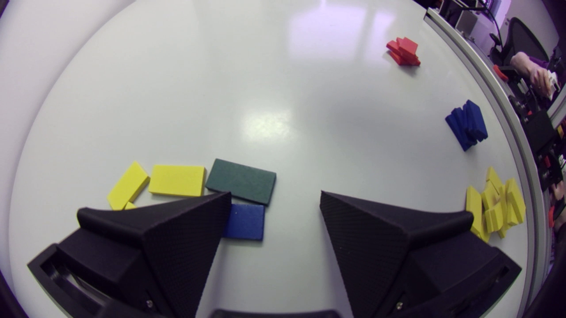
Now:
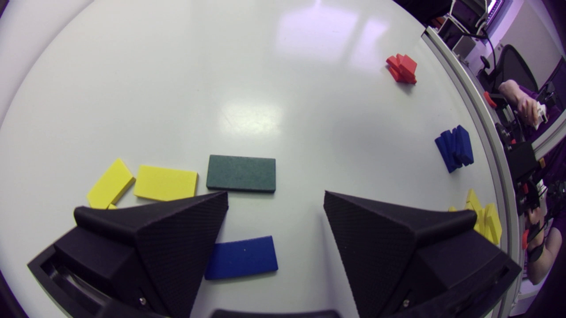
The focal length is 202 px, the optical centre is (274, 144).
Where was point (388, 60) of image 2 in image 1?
[388, 45]
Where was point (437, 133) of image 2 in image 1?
[448, 111]
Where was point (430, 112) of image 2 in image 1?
[438, 92]
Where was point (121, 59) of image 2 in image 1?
[133, 75]
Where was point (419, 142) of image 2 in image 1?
[428, 123]
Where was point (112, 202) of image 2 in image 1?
[129, 200]
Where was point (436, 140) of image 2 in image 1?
[446, 119]
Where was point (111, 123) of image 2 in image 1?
[127, 133]
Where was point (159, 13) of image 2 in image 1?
[165, 30]
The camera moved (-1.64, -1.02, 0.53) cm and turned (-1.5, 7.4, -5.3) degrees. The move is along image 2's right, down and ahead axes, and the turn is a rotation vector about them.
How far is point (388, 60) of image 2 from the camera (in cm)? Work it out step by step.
Match in image 1: (388, 45)
Lens distortion: too large to triangulate
Depth by eye ≈ 20.6 cm
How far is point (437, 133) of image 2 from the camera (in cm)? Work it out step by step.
Match in image 1: (448, 111)
Lens distortion: too large to triangulate
Depth by eye ≈ 17.7 cm
